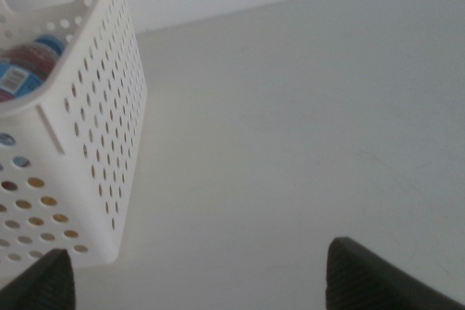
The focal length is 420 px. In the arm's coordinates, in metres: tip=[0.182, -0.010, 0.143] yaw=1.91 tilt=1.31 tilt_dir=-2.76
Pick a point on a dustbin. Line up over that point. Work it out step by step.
Dustbin: at (93, 111)
Going straight down, the gripper lands: below the image
Offset right in the image ~ -0.068 m
Offset up in the image ~ 0.152 m
Image right, in the arm's axes = (cos(yaw), sin(yaw)) = (cos(1.91), sin(1.91)) = (-0.333, 0.943)
Image up, in the arm's axes = (-sin(yaw), cos(yaw)) = (-0.943, -0.333)
Move = offset right * image right + offset up * image up = -0.068 * (-0.333, 0.943) + 0.152 * (-0.943, -0.333) = (-0.121, -0.115) m
New position = tip + move = (0.182, -0.010) + (-0.121, -0.115) = (0.061, -0.125) m
Distance to move = sqrt((-0.121)**2 + (-0.115)**2) = 0.167 m
Lined up already (within 0.02 m)? 0.167 >= 0.02, so no
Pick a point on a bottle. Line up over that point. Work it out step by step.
Bottle: at (11, 69)
Going straight down, the gripper lands: below the image
Offset right in the image ~ -0.145 m
Offset up in the image ~ 0.230 m
Image right, in the arm's axes = (cos(yaw), sin(yaw)) = (cos(1.91), sin(1.91)) = (-0.333, 0.943)
Image up, in the arm's axes = (-sin(yaw), cos(yaw)) = (-0.943, -0.333)
Move = offset right * image right + offset up * image up = -0.145 * (-0.333, 0.943) + 0.230 * (-0.943, -0.333) = (-0.169, -0.213) m
New position = tip + move = (0.182, -0.010) + (-0.169, -0.213) = (0.013, -0.223) m
Distance to move = sqrt((-0.169)**2 + (-0.213)**2) = 0.272 m
Lined up already (within 0.02 m)? 0.272 >= 0.02, so no
